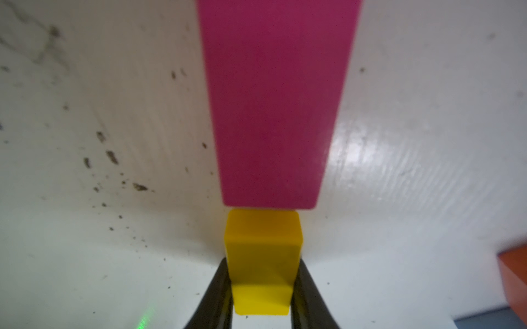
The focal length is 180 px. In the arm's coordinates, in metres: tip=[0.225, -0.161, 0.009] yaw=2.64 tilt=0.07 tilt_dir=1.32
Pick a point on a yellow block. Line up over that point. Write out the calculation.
Yellow block: at (261, 244)
Spot straight below the gripper: (262, 267)
Gap right in the image ≈ -0.001 m
Gap up in the image ≈ 0.035 m
Image right, in the arm's axes = (cos(yaw), sin(yaw)) = (cos(2.64), sin(2.64)) = (-0.877, 0.481)
Image up, in the arm's axes = (-sin(yaw), cos(yaw)) = (-0.481, -0.877)
Move = gap right × image right + gap up × image up = -0.001 × (-0.877, 0.481) + 0.035 × (-0.481, -0.877) = (-0.016, -0.031) m
Goal = tip + move = (0.225, -0.161) + (-0.016, -0.031) = (0.209, -0.192) m
Distance to move = √((-0.016)² + (-0.031)²) = 0.035 m
Lined up before moving (within 0.02 m)? 0.035 ≥ 0.02, so no
